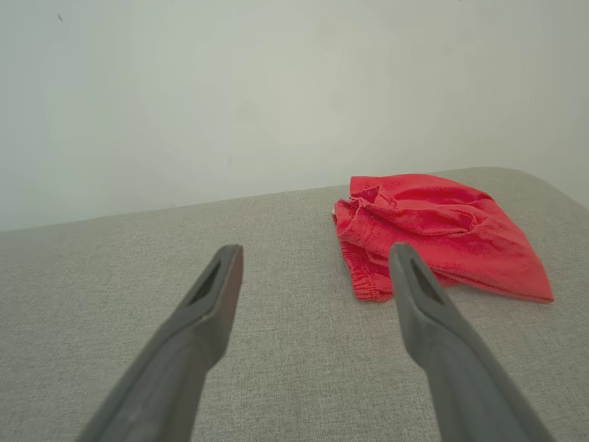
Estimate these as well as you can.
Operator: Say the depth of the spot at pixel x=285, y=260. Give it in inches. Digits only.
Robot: 13
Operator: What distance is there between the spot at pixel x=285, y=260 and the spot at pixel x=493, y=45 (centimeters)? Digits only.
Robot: 47
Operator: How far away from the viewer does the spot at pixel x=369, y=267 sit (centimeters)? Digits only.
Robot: 27
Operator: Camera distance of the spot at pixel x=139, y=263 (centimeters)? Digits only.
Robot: 36
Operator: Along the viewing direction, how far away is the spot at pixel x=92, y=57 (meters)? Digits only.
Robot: 0.54
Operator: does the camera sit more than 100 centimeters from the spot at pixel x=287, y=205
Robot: Nope
